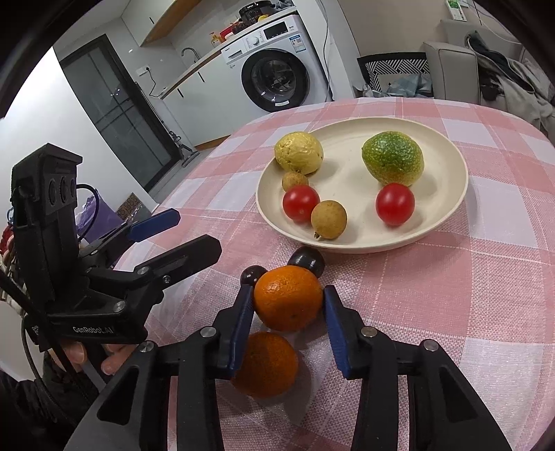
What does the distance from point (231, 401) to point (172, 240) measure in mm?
222

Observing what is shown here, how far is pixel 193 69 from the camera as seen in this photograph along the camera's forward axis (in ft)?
3.99

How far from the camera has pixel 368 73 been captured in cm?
112.6

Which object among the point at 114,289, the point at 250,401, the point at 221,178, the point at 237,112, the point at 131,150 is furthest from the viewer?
the point at 131,150

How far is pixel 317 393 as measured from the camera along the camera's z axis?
97 millimetres

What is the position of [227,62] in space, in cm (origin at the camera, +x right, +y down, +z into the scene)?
(-41.0, -120.8, 102.0)

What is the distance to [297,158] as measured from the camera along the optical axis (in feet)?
0.64

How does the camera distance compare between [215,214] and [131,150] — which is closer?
[215,214]

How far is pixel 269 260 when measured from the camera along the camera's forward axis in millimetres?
174

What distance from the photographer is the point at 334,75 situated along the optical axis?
3.048 feet

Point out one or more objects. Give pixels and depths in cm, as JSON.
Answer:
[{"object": "nearer-to-plate orange", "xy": [287, 298], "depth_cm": 10.4}, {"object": "green fruit", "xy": [392, 158], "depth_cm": 13.4}, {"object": "yellow fruit", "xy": [298, 151], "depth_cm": 19.1}, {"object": "cream plate", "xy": [451, 194], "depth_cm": 12.4}]

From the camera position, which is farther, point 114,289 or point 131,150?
point 131,150

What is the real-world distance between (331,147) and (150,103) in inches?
95.37

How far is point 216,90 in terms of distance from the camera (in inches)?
53.19

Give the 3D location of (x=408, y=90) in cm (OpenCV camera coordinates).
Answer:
(84.6, -105.7, 103.4)

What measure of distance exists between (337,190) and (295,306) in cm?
12.4

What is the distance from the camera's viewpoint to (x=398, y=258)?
0.13 meters

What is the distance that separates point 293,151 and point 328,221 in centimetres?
9.2
